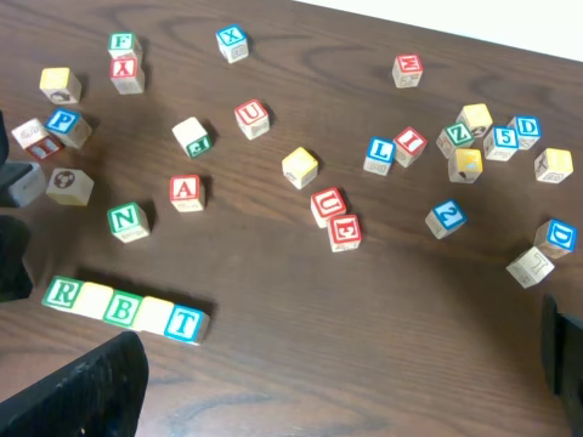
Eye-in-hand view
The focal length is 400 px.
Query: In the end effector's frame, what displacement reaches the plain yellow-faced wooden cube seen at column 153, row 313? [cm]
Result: left by 17.4 cm, down by 16.8 cm, forward by 22.8 cm
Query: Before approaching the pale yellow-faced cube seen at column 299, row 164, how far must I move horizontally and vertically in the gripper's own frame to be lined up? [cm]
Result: left by 4.3 cm, down by 6.1 cm
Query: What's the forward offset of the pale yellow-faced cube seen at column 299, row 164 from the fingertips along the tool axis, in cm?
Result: 35.9 cm
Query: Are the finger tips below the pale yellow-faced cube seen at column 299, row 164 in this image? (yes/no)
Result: yes
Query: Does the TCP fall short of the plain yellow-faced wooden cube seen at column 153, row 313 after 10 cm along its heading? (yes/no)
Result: yes
